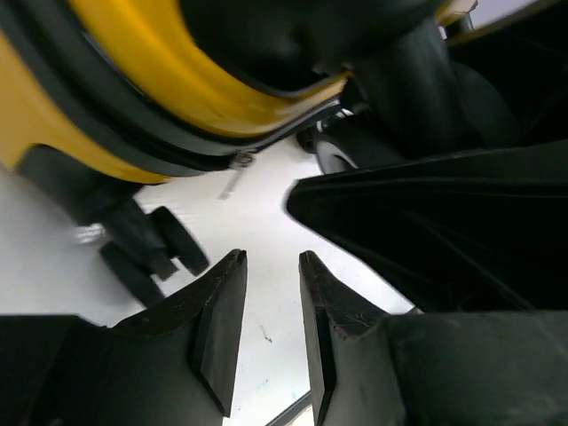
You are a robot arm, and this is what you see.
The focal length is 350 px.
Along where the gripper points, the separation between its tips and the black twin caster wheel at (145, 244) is 3.7 cm.
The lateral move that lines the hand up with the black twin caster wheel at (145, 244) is 7.9 cm left.
